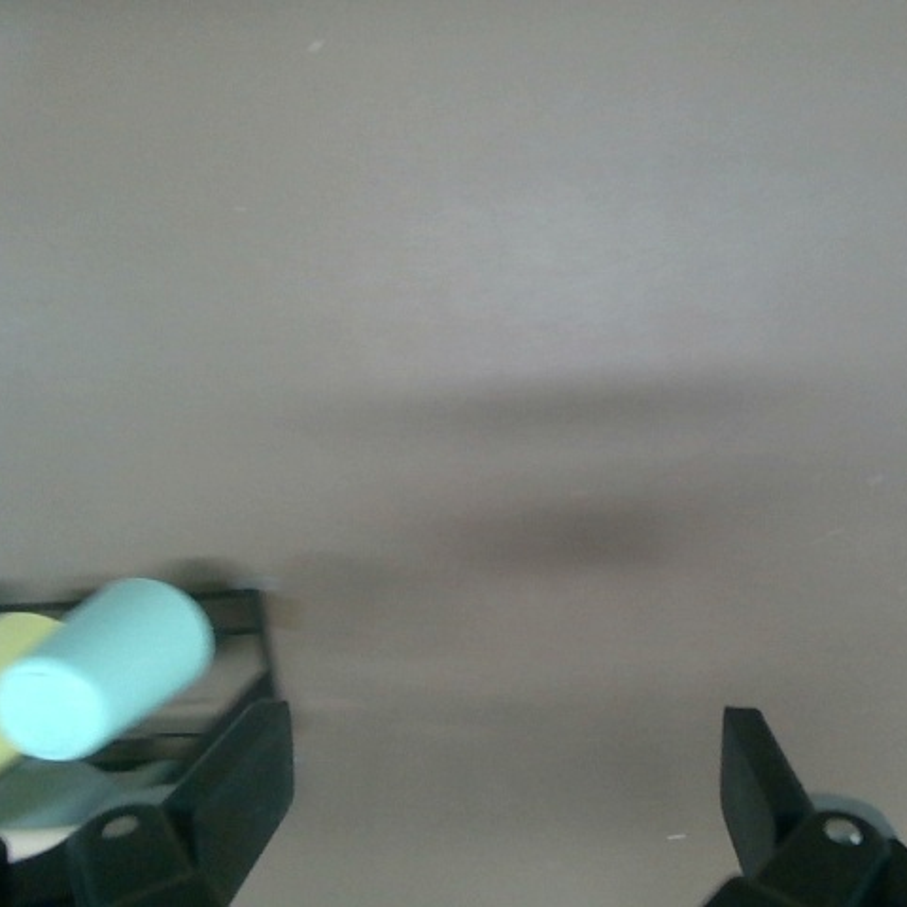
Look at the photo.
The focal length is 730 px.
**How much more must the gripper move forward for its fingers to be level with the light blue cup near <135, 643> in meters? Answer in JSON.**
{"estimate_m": 0.214}

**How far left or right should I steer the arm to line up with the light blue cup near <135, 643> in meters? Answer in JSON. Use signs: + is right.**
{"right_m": -0.212}

